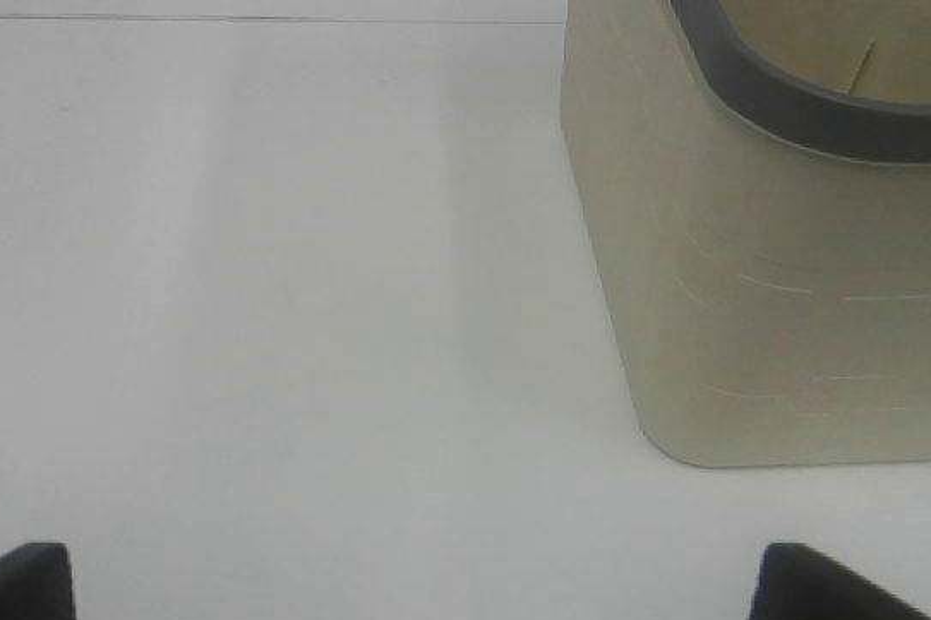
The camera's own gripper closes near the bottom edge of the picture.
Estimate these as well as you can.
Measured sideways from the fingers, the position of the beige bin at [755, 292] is 5 in right.
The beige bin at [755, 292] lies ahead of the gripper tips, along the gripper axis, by 8 in.
